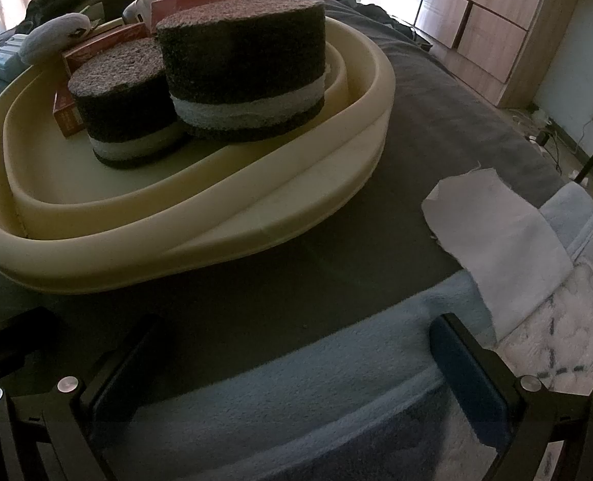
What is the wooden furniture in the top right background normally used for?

It is normally used for storing things such as clothes or household items.

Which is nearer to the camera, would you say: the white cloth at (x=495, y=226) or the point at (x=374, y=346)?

The point at (x=374, y=346)

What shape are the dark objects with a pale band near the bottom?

They are short, round cylinders.

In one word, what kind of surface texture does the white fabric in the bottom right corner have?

Quilted

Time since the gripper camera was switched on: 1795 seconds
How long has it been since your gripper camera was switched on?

It has been 1795 seconds since my gripper camera was switched on.

